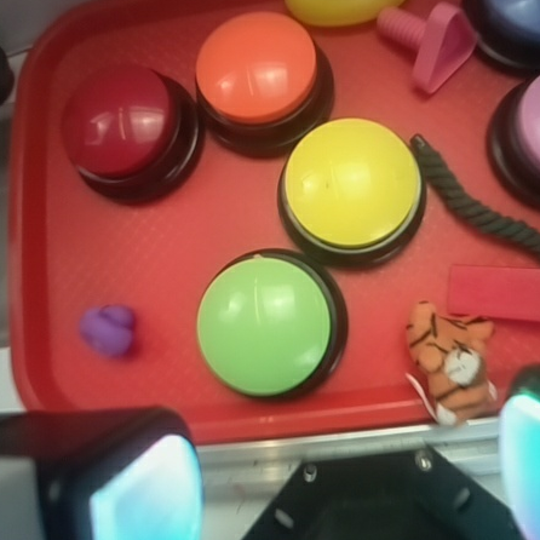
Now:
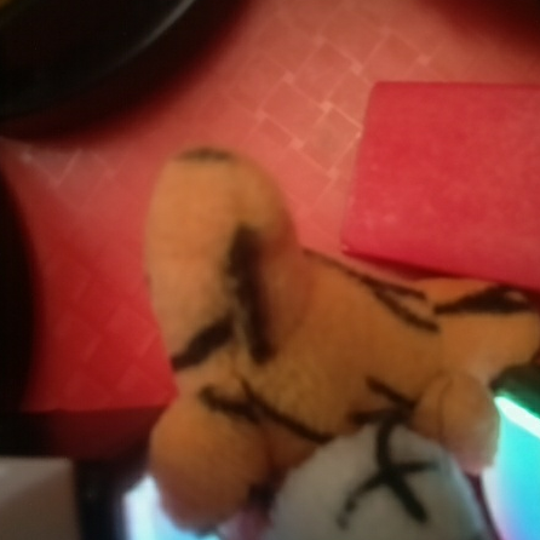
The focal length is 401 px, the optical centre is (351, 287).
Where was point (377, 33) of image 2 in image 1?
[453, 242]
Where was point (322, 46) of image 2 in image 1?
[438, 246]
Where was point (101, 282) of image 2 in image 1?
[372, 318]
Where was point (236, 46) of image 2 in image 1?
[412, 246]
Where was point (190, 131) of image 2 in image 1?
[399, 272]
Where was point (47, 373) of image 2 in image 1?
[353, 348]
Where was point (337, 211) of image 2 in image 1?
[444, 295]
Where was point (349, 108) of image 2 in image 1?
[446, 265]
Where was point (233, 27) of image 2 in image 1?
[410, 240]
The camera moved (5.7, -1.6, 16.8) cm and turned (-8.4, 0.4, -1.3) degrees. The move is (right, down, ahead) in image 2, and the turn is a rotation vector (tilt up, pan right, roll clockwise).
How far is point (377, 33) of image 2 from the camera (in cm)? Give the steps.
Same point in image 1: (453, 242)
Lens distortion: too large to triangulate
Estimated depth: about 6.9 cm
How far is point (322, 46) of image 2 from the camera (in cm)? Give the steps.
Same point in image 1: (438, 246)
Lens distortion: too large to triangulate
Estimated depth: about 7.0 cm
